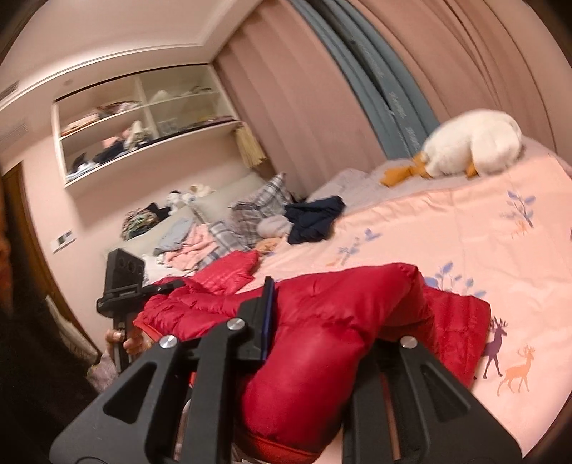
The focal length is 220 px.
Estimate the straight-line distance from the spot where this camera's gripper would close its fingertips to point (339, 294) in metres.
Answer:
0.055

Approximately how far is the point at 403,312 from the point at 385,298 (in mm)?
27

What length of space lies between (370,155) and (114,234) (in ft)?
6.629

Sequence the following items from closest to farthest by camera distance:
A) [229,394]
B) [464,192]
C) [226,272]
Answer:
1. [229,394]
2. [464,192]
3. [226,272]

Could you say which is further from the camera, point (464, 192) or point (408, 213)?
point (408, 213)

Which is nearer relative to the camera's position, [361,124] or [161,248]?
[161,248]

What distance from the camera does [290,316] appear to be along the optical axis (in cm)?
8.3

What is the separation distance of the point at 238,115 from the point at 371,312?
2.294 metres

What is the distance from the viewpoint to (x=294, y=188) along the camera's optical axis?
204.1 cm

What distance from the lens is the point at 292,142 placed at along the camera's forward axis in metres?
1.822

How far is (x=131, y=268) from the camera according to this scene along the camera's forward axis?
32.7 cm

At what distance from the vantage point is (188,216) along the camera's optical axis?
57.80 inches

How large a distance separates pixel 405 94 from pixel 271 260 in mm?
1329

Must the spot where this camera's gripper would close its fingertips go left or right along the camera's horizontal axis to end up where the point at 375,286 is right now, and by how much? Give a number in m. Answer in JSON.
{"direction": "right", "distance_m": 0.034}

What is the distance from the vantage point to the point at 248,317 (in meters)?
0.089

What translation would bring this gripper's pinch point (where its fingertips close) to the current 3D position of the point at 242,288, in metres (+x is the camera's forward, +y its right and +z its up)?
(0.791, -0.193, -0.231)

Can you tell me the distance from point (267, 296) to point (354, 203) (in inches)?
40.90

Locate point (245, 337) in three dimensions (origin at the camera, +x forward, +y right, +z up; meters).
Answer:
(0.078, -0.016, -0.043)

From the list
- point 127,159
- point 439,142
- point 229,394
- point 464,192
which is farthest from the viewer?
point 127,159

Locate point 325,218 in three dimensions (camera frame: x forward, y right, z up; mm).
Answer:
(1005, 181, 36)

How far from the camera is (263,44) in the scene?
1.436 metres

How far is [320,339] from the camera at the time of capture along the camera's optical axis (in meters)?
0.062

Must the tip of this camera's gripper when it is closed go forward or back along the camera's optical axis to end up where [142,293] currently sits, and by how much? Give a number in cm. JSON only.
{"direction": "forward", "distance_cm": 13.3}

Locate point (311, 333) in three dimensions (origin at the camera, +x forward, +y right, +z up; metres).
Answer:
(0.065, 0.008, -0.035)

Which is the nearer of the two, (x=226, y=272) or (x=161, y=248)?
(x=226, y=272)

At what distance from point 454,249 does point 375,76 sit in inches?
51.53

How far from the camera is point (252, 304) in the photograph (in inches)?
3.85
